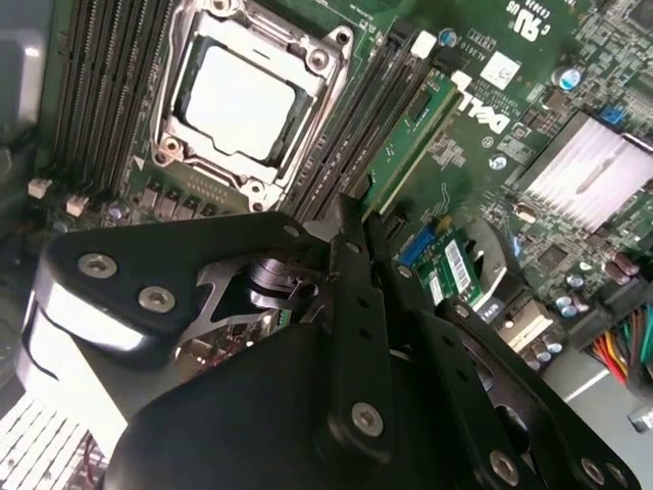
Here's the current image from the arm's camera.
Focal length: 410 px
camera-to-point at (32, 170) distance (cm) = 21.9
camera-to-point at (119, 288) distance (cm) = 7.3
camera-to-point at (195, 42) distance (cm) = 17.6
